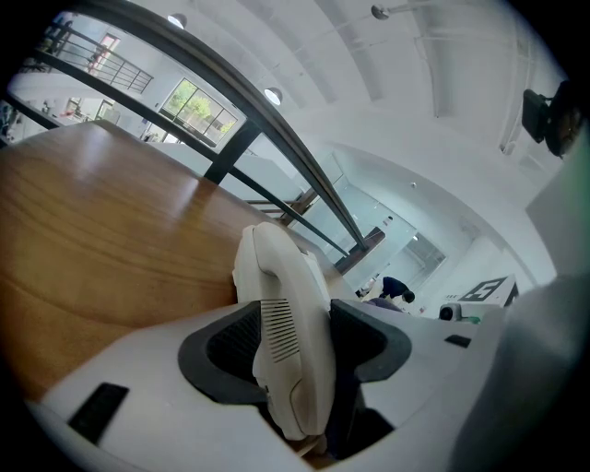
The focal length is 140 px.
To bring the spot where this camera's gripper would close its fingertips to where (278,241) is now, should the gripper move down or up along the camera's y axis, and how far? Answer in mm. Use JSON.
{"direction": "up", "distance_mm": 49}

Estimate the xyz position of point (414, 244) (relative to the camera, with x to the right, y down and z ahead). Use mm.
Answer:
(4037, 284, 3922)

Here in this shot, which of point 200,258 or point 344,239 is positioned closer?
point 200,258

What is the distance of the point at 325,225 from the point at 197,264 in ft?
13.861

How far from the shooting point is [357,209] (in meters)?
4.711

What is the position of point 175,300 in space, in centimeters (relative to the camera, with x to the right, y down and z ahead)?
(-11.1, 6.0, 9.8)

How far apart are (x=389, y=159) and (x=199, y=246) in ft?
9.915

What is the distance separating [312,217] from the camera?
453.2 cm

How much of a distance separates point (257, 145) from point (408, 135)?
562.0 centimetres

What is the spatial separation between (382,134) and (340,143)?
0.964 metres

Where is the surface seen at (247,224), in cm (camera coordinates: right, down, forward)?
(-11.8, -2.9, 32.9)

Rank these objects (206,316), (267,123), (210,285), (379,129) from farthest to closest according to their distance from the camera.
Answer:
(379,129)
(267,123)
(210,285)
(206,316)

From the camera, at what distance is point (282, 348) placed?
9.1cm

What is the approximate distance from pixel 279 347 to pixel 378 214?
5.070m

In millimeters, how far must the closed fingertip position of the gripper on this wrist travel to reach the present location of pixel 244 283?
57

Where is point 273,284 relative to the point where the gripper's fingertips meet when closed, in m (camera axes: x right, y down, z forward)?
(-0.027, -0.012, 0.007)

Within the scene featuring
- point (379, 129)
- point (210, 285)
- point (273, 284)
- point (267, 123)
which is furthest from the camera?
point (379, 129)

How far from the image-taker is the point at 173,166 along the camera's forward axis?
0.785 feet

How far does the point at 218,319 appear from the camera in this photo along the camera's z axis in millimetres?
63

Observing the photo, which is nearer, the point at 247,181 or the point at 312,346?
the point at 312,346

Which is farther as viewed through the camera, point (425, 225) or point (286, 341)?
point (425, 225)

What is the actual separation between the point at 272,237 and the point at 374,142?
11.138ft

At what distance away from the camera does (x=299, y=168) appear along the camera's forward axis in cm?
54.0

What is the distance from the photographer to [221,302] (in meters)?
0.137

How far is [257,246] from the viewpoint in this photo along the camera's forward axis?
0.123 m

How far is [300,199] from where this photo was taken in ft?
8.918

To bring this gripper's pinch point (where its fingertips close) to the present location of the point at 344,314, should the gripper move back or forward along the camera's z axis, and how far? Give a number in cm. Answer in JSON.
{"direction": "back", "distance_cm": 3.3}
